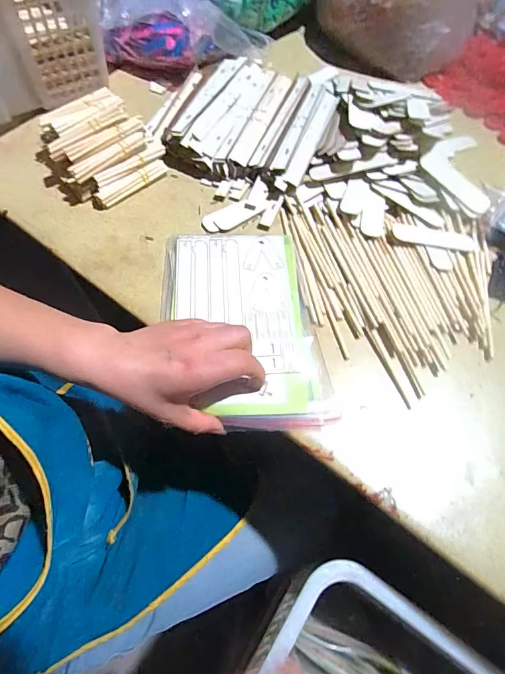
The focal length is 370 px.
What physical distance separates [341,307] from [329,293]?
22 mm

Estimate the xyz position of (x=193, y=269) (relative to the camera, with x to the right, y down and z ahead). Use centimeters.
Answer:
(-7.0, -7.9, 44.1)

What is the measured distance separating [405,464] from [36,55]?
26.35 inches

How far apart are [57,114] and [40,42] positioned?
0.094 metres

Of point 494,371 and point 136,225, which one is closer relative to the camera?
point 494,371

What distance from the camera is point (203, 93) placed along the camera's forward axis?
53.0 cm

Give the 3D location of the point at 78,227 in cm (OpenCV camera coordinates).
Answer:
(-21.7, -13.6, 46.7)

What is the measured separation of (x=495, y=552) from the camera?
12.47 inches

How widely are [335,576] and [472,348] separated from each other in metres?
0.282

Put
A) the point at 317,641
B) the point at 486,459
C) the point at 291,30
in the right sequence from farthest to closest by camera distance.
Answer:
the point at 291,30 → the point at 317,641 → the point at 486,459

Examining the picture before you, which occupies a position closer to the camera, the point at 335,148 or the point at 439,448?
the point at 439,448

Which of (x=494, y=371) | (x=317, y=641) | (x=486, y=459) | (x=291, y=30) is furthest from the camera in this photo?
(x=291, y=30)

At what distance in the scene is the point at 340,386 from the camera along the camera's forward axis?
38.3 centimetres

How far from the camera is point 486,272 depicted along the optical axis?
0.452 metres

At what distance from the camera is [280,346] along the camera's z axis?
395mm

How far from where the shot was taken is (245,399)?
36.9cm

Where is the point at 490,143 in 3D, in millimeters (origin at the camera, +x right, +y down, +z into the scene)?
(368, -299, 579)

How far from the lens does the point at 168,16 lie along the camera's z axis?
1.824 feet

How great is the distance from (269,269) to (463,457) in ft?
0.911

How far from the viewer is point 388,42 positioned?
23.72 inches

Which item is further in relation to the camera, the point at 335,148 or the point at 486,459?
the point at 335,148

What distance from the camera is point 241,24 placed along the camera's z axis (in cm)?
57.8

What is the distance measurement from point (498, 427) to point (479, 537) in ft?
0.348
